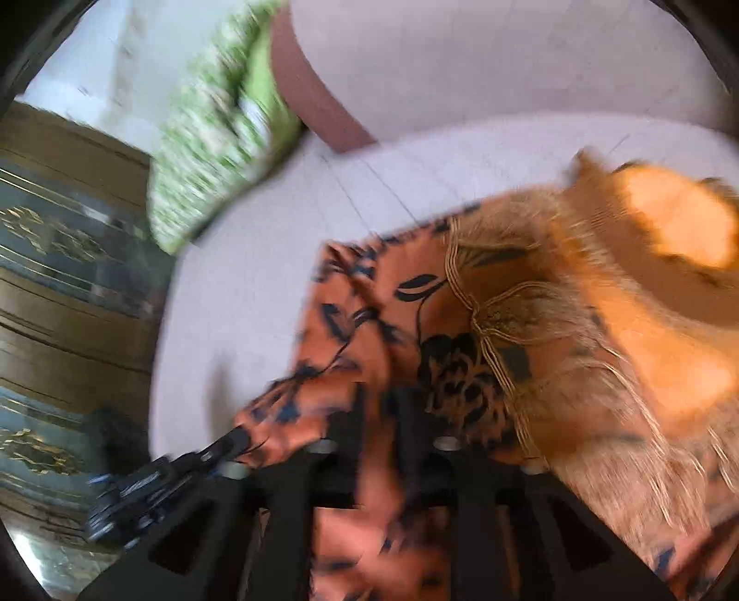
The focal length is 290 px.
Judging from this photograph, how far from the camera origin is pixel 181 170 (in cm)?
26.3

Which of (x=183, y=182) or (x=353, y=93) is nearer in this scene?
(x=353, y=93)

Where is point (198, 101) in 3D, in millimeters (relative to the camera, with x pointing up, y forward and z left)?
(253, 223, 209)

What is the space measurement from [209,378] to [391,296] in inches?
9.59

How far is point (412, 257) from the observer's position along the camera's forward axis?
16.6 centimetres

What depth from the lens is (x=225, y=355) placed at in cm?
26.5

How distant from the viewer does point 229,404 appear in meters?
0.24

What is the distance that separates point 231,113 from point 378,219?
234 mm

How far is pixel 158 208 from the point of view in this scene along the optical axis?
1.150 feet

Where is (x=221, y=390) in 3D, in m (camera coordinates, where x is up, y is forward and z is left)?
(-0.080, 0.254, 0.154)

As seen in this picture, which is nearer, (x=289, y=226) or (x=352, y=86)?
(x=352, y=86)

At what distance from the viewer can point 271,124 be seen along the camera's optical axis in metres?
0.25

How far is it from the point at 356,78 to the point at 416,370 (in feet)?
0.71

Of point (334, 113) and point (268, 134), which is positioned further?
point (268, 134)

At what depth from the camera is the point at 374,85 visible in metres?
0.17

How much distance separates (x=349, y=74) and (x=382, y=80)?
28 millimetres

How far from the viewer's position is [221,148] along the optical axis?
0.24m
